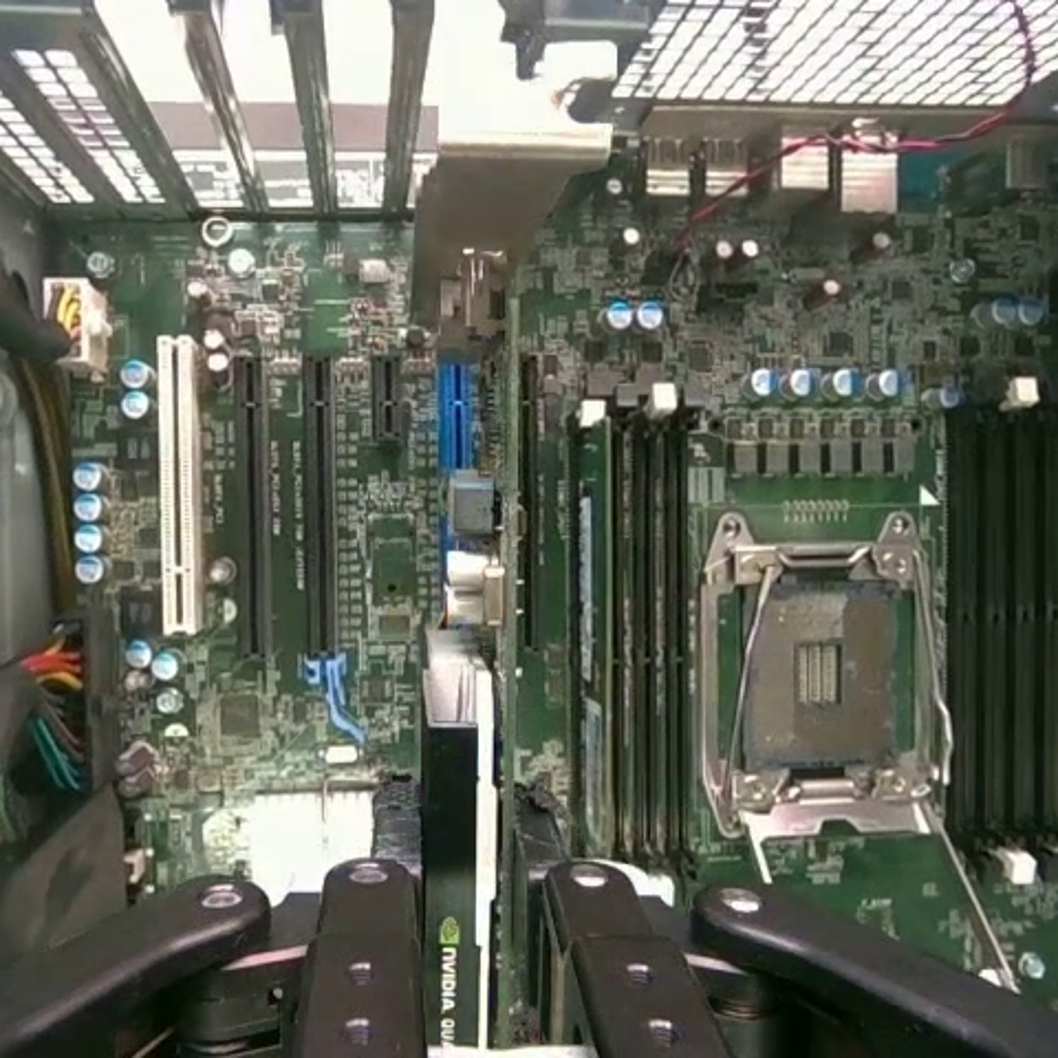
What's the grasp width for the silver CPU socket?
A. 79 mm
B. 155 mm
A.
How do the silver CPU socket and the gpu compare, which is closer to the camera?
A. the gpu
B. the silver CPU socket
A.
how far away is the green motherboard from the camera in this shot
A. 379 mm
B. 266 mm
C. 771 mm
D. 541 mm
B.
